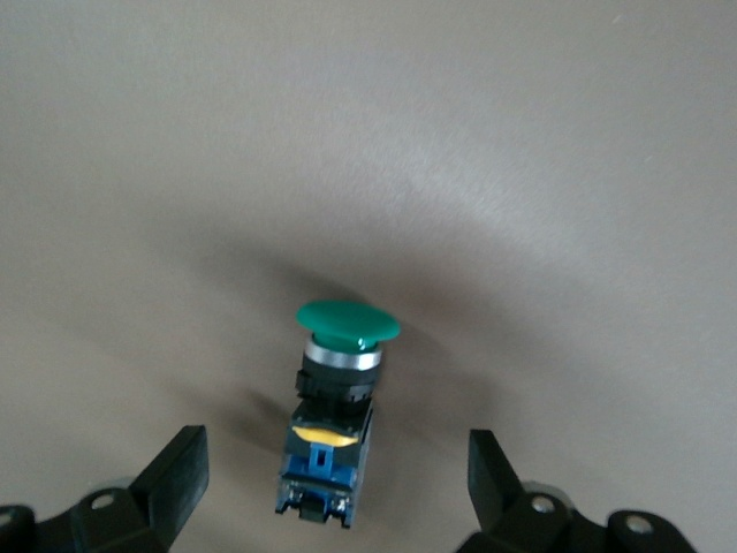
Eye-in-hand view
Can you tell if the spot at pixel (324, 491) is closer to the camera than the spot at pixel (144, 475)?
no

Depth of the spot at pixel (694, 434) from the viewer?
178 millimetres

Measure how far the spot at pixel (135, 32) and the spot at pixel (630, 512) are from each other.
235 millimetres

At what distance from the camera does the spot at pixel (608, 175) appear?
171 millimetres

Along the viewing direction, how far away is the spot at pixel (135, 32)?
183 millimetres

